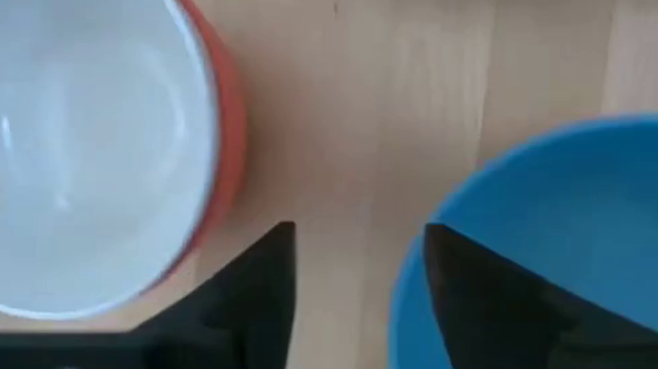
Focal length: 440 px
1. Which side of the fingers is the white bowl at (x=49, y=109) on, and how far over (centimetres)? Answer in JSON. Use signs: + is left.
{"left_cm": 13.6}
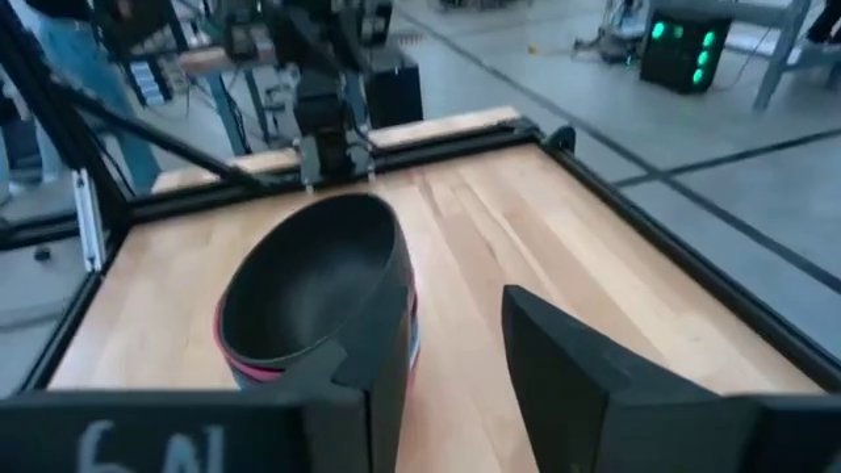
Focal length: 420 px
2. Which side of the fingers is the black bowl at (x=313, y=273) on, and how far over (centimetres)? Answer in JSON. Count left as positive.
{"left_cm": 10.1}
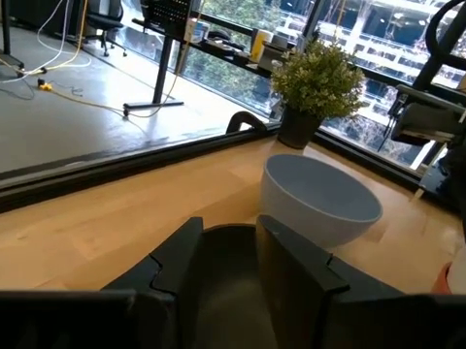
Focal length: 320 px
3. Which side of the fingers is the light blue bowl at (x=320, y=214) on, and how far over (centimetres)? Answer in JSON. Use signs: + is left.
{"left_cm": -11.7}
